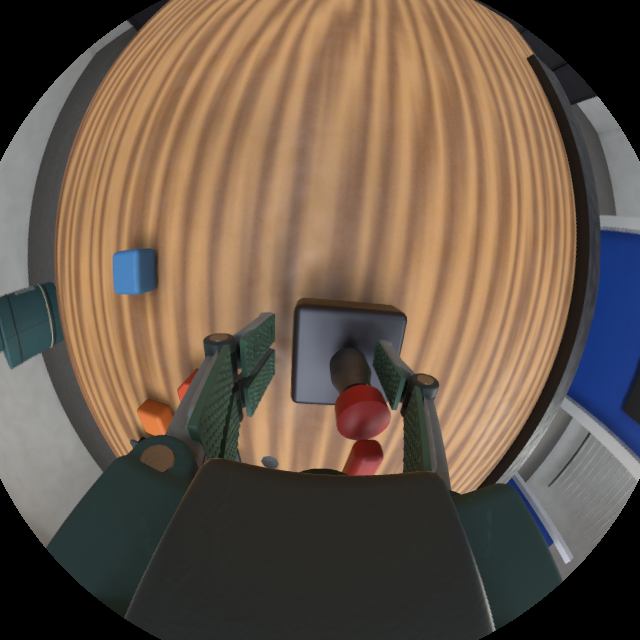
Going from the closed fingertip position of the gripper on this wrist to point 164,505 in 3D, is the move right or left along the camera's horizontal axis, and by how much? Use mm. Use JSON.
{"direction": "left", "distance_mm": 34}

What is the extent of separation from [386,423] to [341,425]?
0.098ft

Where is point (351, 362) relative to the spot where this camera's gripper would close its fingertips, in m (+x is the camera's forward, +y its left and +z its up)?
(0.000, -0.022, -0.003)

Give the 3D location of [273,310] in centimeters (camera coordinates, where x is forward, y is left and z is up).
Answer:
(25.6, 5.6, 1.1)

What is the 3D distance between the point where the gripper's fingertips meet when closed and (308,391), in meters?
0.058

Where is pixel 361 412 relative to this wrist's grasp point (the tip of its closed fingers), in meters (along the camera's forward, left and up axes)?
(-0.054, -0.021, -0.024)

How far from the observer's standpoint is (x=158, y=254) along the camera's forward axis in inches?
9.04

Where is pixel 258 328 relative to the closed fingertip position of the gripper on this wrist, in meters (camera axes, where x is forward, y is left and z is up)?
(-0.029, 0.046, 0.026)

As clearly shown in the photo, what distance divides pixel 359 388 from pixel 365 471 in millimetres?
54

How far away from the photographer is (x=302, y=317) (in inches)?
7.46

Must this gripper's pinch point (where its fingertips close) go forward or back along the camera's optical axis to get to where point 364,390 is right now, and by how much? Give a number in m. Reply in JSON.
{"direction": "back", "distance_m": 0.041}

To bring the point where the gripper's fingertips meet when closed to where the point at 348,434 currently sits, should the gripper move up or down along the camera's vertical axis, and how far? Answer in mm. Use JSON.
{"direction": "down", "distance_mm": 42}

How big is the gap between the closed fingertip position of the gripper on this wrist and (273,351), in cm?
4.9

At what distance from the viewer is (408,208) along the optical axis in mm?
223

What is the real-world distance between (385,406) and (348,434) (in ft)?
0.099

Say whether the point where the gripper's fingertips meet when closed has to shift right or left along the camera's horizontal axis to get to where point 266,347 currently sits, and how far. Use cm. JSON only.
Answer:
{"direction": "left", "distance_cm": 4.5}

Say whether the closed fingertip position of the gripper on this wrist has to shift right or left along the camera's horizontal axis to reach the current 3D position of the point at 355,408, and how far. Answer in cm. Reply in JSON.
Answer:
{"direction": "right", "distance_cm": 1.8}

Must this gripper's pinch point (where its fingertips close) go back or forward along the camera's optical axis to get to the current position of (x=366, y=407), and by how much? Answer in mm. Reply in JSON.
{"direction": "back", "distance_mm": 53}

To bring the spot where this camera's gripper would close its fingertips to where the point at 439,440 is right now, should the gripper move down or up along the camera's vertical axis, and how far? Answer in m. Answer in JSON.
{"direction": "down", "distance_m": 0.023}

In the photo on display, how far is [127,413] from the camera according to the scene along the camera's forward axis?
1.025 ft
